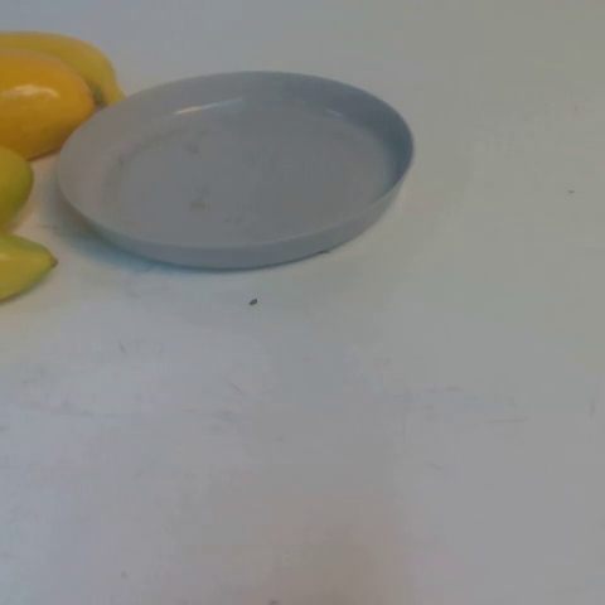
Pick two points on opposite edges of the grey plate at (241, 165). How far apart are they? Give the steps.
Actual size ~ 19.0 cm
Edge pixels: (57, 186), (411, 157)
Size in the image = sqrt((411 - 57)**2 + (186 - 157)**2) = 355 px
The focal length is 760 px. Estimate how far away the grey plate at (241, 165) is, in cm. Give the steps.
Distance = focal length * actual size / size in the image = 760 * 19.0 / 355 = 40.7 cm
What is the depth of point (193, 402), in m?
0.313
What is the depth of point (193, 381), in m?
0.322
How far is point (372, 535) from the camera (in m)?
0.268
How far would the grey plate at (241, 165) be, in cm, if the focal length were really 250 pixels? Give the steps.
Distance = focal length * actual size / size in the image = 250 * 19.0 / 355 = 13.4 cm
